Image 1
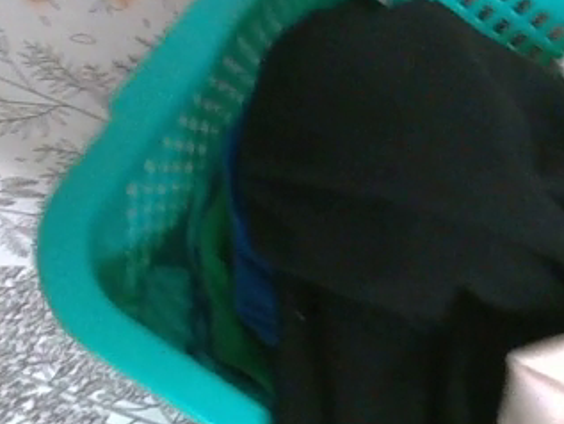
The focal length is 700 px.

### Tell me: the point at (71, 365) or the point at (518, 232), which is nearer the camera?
The point at (518, 232).

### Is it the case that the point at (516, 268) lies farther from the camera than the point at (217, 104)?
No.

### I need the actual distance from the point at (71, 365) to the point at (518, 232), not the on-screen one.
About 17.7 cm.

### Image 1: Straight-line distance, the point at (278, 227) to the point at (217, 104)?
About 5.6 cm.

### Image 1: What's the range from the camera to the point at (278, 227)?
About 20.3 cm.

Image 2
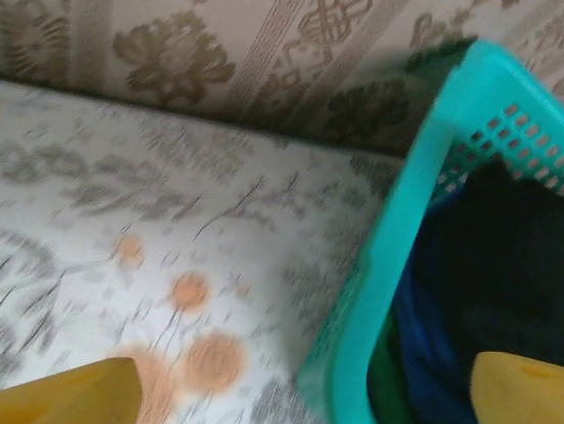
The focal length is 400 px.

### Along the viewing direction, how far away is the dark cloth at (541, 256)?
About 13.5 cm.

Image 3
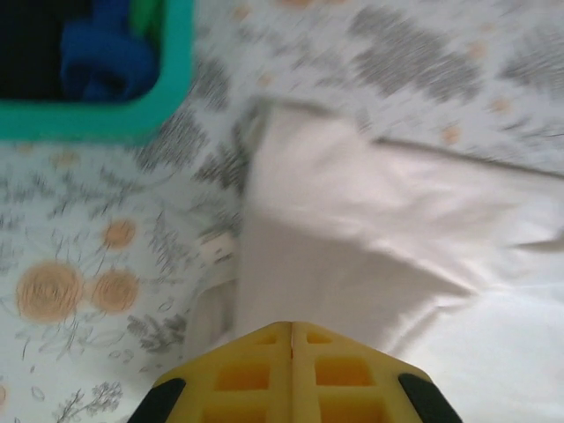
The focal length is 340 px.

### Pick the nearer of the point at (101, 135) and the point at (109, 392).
The point at (101, 135).

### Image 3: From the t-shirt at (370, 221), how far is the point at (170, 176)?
About 14.9 cm.

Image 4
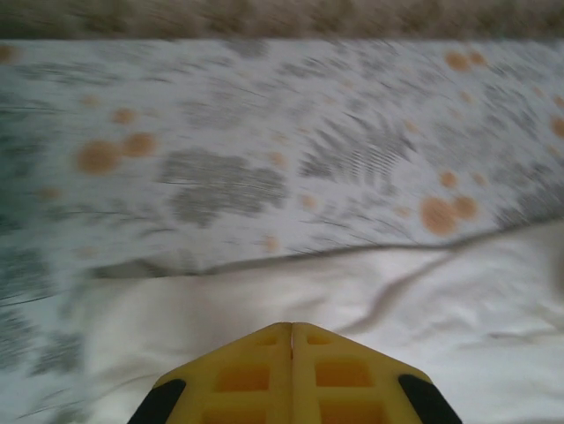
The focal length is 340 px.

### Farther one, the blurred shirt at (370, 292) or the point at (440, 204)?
The point at (440, 204).

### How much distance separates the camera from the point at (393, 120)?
About 43.2 cm.

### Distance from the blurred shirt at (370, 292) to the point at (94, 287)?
About 25.2 cm.

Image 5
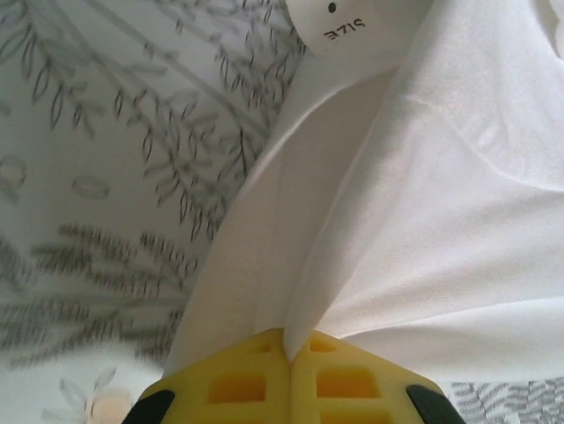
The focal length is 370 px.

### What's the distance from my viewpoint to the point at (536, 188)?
About 13.4 cm.

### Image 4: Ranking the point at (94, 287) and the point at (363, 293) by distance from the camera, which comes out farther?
The point at (363, 293).

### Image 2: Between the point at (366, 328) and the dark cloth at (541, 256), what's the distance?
About 6.8 cm.

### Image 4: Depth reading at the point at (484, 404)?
About 31.8 cm.

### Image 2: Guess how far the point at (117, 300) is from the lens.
About 19.6 cm.

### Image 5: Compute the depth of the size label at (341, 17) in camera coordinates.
About 10.3 cm.

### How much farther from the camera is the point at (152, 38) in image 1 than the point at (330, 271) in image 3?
10.7 cm.

